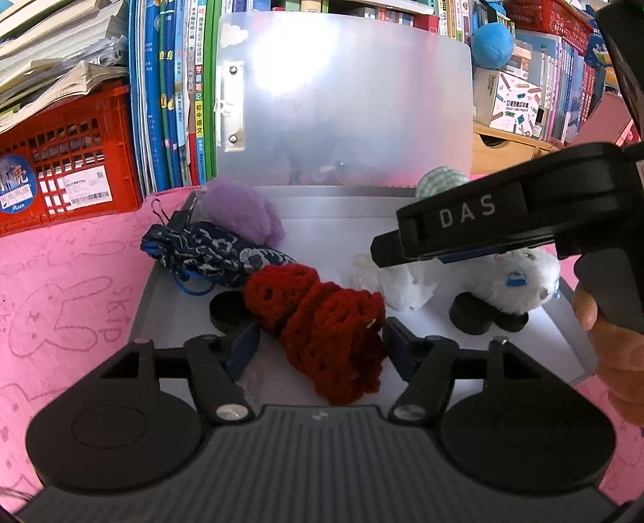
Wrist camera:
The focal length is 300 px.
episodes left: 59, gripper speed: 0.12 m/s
Input: Give me the range from the camera to the blue plush ball near (492, 43). Give it in metres. Round it. Leave out the unit.
Output: 0.31
Input: What depth does the camera see the spot at (548, 356) at (metres)? Round it. Leave out the unit.
Output: 0.16
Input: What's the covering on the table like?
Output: pink with printed cartoon bunnies
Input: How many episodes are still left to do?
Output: 59 episodes
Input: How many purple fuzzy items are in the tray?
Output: There is one purple fuzzy item.
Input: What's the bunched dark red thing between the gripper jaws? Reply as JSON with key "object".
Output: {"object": "red crocheted or knitted item"}
